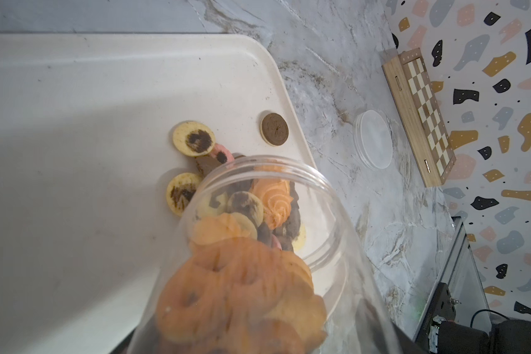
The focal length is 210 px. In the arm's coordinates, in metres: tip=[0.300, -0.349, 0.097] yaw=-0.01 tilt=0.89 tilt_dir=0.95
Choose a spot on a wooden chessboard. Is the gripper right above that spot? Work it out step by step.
Wooden chessboard: at (405, 69)
Where the gripper would land: (268, 310)
Gap right in the image ≈ 0.315 m
Gap up in the image ≈ 0.302 m
Image right, in the arm's axes = (cos(yaw), sin(yaw)) = (cos(-0.01), sin(-0.01)) = (1.000, -0.010)
Image up, in the arm's axes = (-sin(yaw), cos(yaw)) = (0.010, 1.000)
Move = gap right · image right + gap up · image up = 0.315 · (1.000, -0.010) + 0.302 · (0.010, 1.000) = (0.318, 0.299) m
Goal = tip + move = (0.300, -0.349) + (0.318, 0.299) = (0.618, -0.050) m
Length of the move = √(0.318² + 0.299²) = 0.436 m
Lined up (within 0.02 m)? 0.436 ≥ 0.02, so no
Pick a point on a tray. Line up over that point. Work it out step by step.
Tray: at (82, 102)
Where the gripper would land: (268, 310)
Gap right in the image ≈ -0.087 m
Gap up in the image ≈ 0.108 m
Image right, in the arm's axes = (cos(yaw), sin(yaw)) = (cos(-0.01), sin(-0.01)) = (1.000, -0.010)
Image up, in the arm's axes = (-sin(yaw), cos(yaw)) = (0.010, 1.000)
Move = gap right · image right + gap up · image up = -0.087 · (1.000, -0.010) + 0.108 · (0.010, 1.000) = (-0.086, 0.109) m
Goal = tip + move = (0.300, -0.349) + (-0.086, 0.109) = (0.214, -0.240) m
Length of the move = √((-0.086)² + 0.109²) = 0.139 m
Lined up already (within 0.02 m)? 0.139 ≥ 0.02, so no
